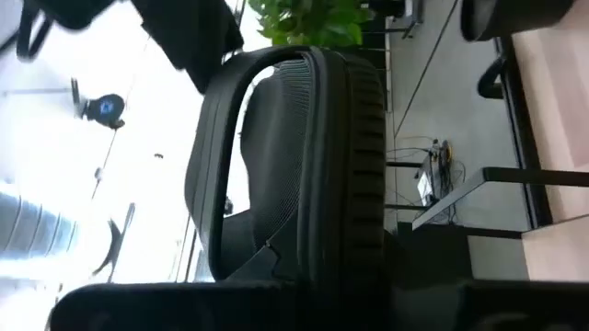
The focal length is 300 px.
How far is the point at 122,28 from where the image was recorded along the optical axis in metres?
2.80

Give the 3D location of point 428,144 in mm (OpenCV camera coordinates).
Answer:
(1510, -270, 3423)

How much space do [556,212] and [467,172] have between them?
2453 millimetres

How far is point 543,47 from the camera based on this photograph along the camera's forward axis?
41.0 centimetres

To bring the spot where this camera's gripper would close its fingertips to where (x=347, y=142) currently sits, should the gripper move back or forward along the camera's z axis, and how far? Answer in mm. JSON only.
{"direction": "back", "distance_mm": 33}

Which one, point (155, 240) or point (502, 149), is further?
point (155, 240)

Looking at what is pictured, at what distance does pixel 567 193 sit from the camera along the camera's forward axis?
35.8 cm

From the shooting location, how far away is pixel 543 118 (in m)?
0.40

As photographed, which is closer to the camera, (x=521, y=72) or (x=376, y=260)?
(x=376, y=260)

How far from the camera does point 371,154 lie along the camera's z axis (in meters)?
0.08

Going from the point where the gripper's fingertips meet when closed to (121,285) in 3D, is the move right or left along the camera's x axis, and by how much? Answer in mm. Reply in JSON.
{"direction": "left", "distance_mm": 31}

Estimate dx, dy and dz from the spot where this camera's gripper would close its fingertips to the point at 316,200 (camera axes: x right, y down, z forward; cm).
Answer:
(-0.6, -1.1, -3.8)

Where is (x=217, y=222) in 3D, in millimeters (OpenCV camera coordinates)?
(-31, 21, 115)

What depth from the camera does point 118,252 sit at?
2315 millimetres

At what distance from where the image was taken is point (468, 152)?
2.54 meters

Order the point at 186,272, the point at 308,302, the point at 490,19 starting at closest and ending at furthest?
1. the point at 308,302
2. the point at 490,19
3. the point at 186,272

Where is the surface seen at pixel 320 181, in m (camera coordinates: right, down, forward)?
(0.006, 0.003, 0.073)

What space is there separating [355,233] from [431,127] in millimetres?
3720

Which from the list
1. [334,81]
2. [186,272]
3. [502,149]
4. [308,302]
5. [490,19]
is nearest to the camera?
[308,302]

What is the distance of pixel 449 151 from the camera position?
9.528 feet

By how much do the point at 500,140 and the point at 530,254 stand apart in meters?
2.11

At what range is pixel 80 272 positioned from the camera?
6.781ft

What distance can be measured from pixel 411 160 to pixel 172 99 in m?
2.88

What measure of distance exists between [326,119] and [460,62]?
324.2 centimetres

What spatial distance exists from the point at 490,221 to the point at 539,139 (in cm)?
213.3

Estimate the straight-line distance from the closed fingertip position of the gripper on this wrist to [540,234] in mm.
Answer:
358

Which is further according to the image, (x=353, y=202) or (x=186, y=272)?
(x=186, y=272)
